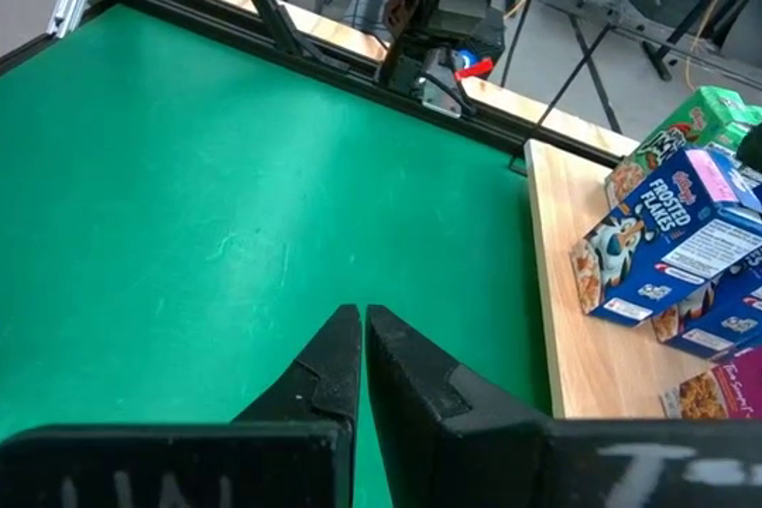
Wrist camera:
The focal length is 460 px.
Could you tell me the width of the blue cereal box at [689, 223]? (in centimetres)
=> 8.1 cm
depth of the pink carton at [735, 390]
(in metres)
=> 0.275 m
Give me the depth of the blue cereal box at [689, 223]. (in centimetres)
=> 29.0 cm
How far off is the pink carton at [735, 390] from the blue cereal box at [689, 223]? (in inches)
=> 4.1 in
